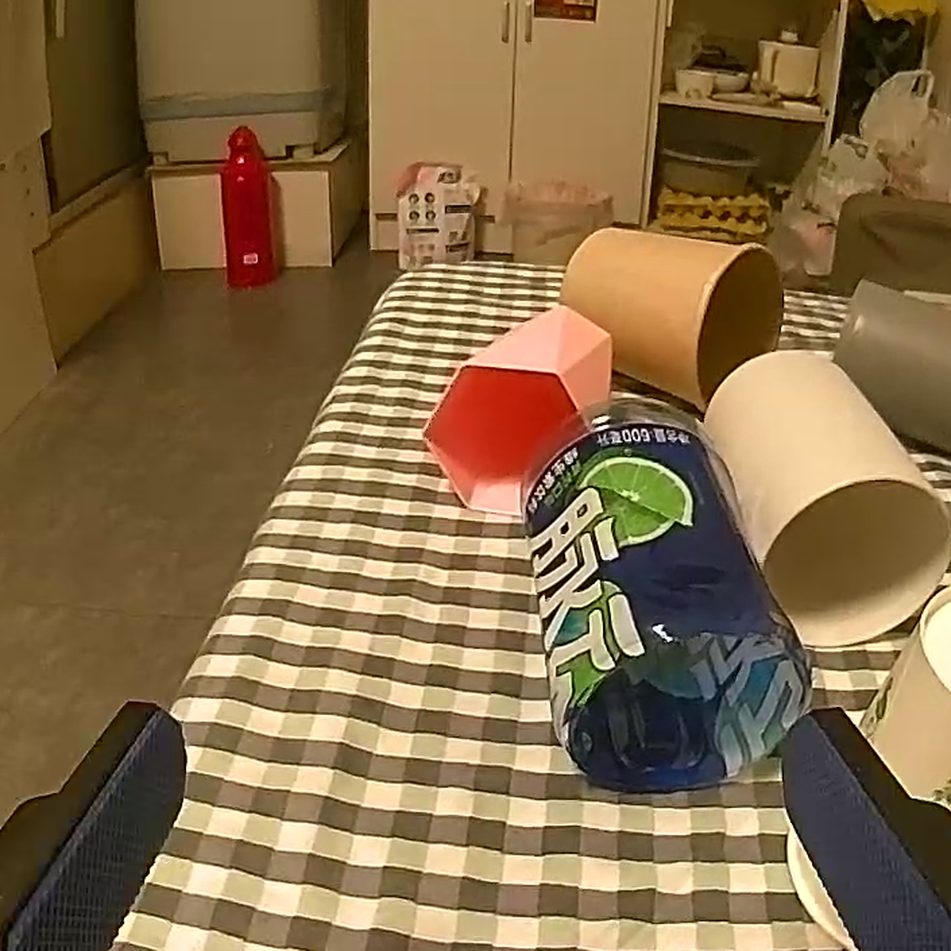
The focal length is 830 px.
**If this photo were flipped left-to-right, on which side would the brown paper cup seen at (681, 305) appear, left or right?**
left

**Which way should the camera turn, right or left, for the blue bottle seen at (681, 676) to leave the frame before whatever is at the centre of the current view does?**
left

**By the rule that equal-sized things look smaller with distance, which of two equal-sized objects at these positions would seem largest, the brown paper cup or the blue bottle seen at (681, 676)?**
the blue bottle

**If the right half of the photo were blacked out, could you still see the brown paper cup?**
no

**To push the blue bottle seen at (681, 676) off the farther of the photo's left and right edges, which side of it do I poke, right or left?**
right

